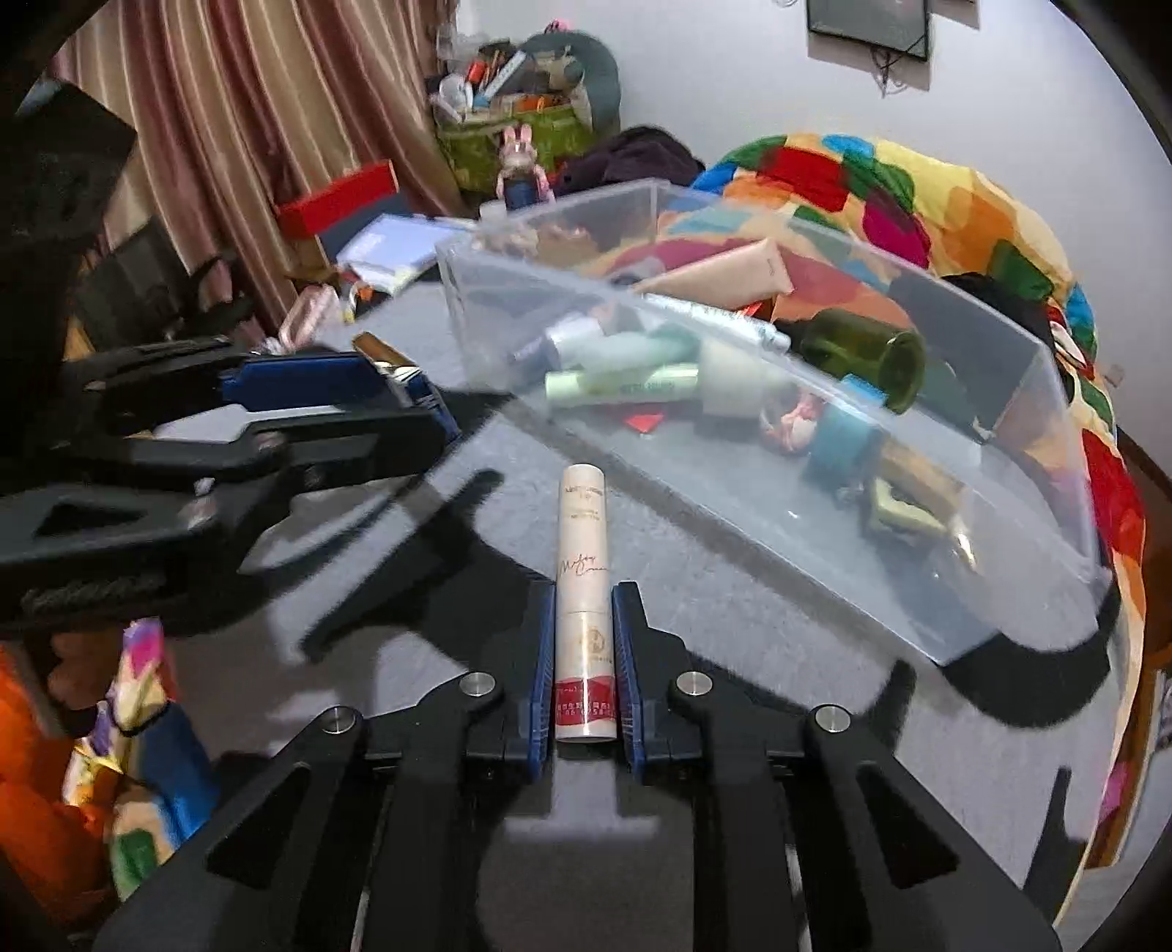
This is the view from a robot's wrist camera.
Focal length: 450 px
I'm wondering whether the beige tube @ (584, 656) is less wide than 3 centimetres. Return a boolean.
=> True
